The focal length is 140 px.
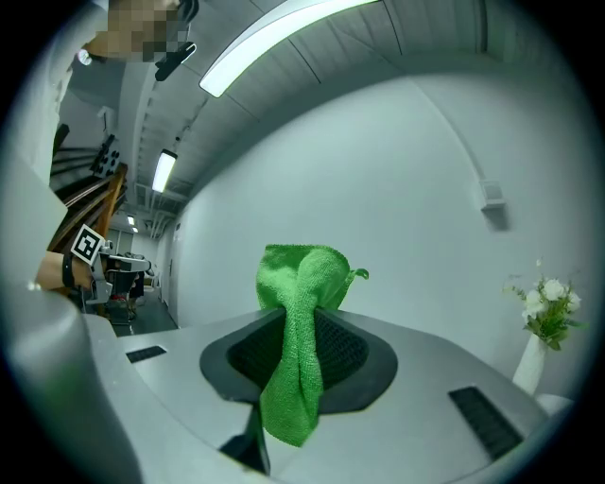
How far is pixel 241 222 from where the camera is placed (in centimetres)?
93.0

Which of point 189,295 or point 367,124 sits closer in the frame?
point 367,124

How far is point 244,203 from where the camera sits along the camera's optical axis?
950mm

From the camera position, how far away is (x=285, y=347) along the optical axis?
92mm

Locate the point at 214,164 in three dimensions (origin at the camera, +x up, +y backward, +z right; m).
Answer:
(1.001, -1.588, -1.188)

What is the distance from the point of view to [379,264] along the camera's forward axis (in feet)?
1.46

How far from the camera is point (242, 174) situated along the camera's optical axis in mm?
1055

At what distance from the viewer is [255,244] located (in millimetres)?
809

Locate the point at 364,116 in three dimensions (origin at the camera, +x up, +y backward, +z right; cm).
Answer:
(60.7, -53.9, 29.9)

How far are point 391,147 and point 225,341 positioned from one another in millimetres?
702

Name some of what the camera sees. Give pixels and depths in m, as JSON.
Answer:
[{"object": "green cloth", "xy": [298, 332], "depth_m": 0.096}]

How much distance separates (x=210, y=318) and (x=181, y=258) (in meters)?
1.40

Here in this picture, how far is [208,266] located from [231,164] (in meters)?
1.00

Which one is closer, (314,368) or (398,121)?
(314,368)

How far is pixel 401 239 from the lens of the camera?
1.361 feet

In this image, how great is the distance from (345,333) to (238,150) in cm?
162.6

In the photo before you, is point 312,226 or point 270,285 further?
point 312,226

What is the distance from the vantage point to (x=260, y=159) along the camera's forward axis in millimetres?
944
